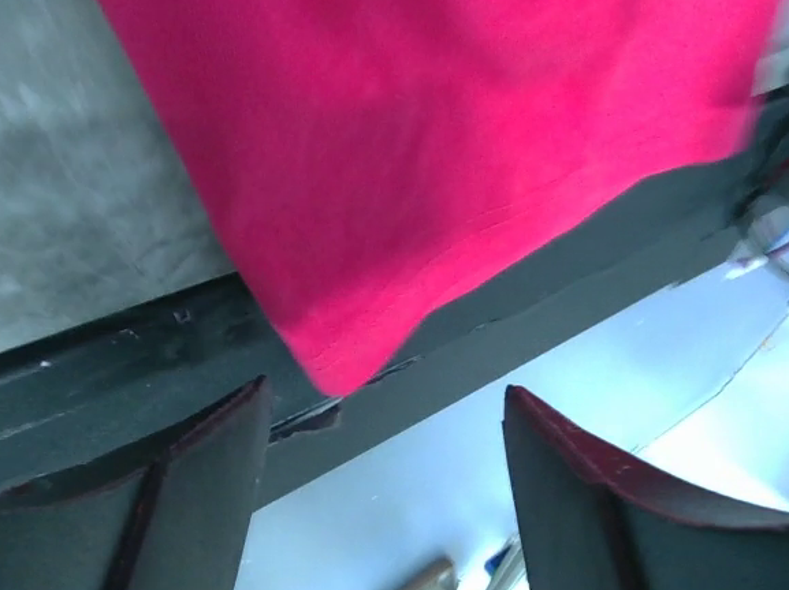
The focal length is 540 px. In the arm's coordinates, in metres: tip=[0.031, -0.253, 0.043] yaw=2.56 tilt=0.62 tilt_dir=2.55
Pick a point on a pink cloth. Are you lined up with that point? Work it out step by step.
Pink cloth: at (383, 149)
Going straight down, the gripper lands at: (337, 331)
Gap right in the picture ≈ 0.023 m
Gap up in the picture ≈ 0.051 m
Picture right, in the arm's axes = (cos(yaw), sin(yaw)) = (cos(2.56), sin(2.56)) = (-0.836, 0.549)
Picture up, in the arm's axes = (-sin(yaw), cos(yaw)) = (-0.549, -0.836)
Move = gap right * picture right + gap up * picture up = 0.023 * (-0.836, 0.549) + 0.051 * (-0.549, -0.836) = (-0.047, -0.030) m
Target = tip + move = (0.031, -0.253) + (-0.047, -0.030) = (-0.016, -0.283) m
Length of the move = sqrt((-0.047)^2 + (-0.030)^2) = 0.056 m
Lined up (within 0.02 m)? 0.056 >= 0.02, so no
